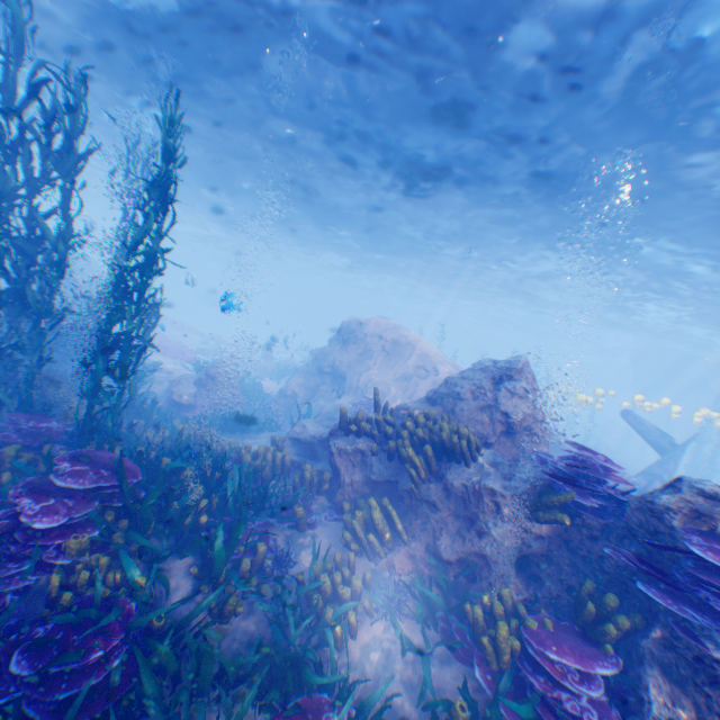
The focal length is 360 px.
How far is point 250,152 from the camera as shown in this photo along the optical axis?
19.9m

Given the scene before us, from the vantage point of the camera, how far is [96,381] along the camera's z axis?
6266mm

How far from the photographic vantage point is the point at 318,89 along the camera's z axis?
13.3 metres

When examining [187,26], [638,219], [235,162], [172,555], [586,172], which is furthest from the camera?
[235,162]

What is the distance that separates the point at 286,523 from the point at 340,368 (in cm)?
1109

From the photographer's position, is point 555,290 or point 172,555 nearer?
point 172,555

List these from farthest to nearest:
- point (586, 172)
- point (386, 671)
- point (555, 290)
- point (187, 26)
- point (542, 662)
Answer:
point (555, 290), point (586, 172), point (187, 26), point (386, 671), point (542, 662)

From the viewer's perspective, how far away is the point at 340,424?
7613 millimetres

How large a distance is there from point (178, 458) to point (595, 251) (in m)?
23.2

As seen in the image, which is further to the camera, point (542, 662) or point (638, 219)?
point (638, 219)

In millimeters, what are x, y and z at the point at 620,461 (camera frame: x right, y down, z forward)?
(19341, 7561, 26734)

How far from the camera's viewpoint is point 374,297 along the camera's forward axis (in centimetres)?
6297

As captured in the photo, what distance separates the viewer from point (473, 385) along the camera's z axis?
8.02 metres

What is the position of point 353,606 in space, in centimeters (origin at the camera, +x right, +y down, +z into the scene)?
(-9, 341, 497)

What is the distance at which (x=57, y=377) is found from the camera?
11266 mm

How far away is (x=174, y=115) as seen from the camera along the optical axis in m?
6.71

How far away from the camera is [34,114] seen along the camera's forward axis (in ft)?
74.9

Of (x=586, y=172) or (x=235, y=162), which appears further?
(x=235, y=162)

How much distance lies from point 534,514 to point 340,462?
3.65 m

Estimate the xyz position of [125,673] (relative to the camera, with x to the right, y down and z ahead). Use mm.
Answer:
(-2530, 3379, 3883)

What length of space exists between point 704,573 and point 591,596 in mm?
1260

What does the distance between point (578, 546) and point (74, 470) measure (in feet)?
22.9

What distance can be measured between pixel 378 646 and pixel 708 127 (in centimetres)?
1539
